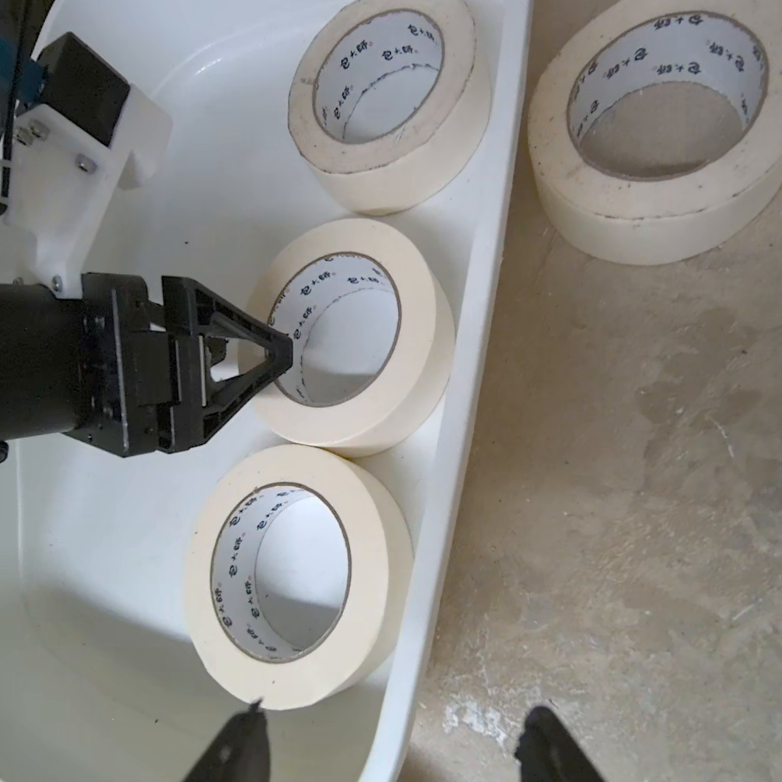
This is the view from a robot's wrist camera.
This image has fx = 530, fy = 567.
Do I correct left or right to get aligned with the tape roll near x=713, y=31?
=> right
Along the tool's pointing axis, how far past the tip is the tape roll near x=713, y=31 (cm)?
=> 23.3 cm
Looking at the wrist camera feed, what's the up/down separation between the tape roll near x=713, y=31 and the gripper's pointing line (cm)?
=> 13.8 cm up
